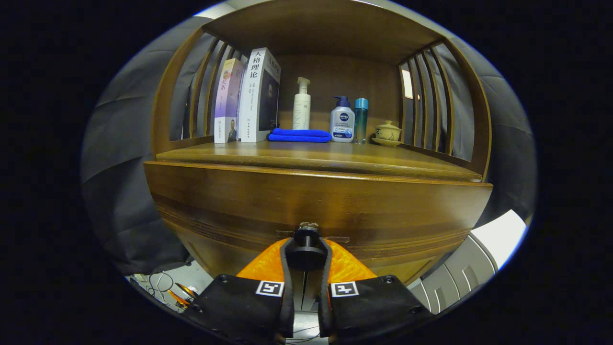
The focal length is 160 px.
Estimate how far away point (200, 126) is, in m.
0.272
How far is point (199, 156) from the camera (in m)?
0.163
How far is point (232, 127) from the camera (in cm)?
29.9
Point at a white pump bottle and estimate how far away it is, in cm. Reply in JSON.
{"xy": [300, 98], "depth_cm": 34.7}
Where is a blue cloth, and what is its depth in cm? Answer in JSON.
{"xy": [305, 135], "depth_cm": 32.9}
